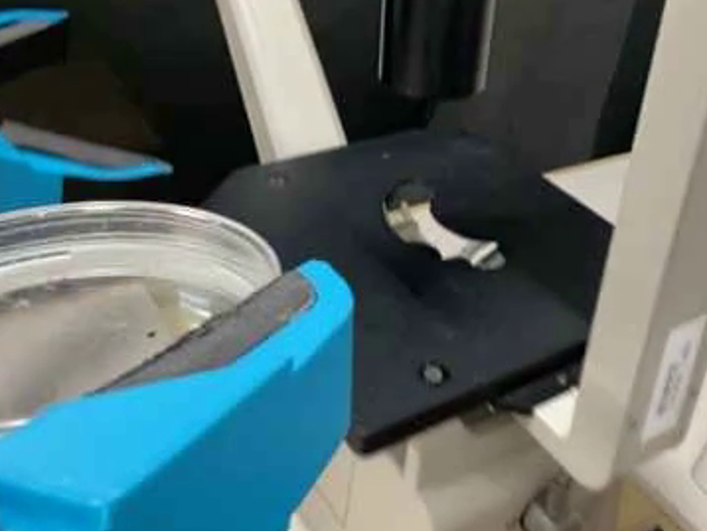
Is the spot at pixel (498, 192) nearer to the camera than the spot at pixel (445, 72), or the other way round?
the spot at pixel (445, 72)
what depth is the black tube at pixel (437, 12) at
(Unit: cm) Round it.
31cm
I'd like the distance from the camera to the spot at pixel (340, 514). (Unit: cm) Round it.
42cm
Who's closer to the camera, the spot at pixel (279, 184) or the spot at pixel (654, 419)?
the spot at pixel (654, 419)
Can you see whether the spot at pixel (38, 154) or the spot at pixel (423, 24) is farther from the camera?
the spot at pixel (38, 154)
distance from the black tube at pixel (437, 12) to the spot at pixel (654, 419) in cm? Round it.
16cm
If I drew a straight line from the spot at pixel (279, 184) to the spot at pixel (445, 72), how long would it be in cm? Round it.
12cm
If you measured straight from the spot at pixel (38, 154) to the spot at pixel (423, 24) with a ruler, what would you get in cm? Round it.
17cm
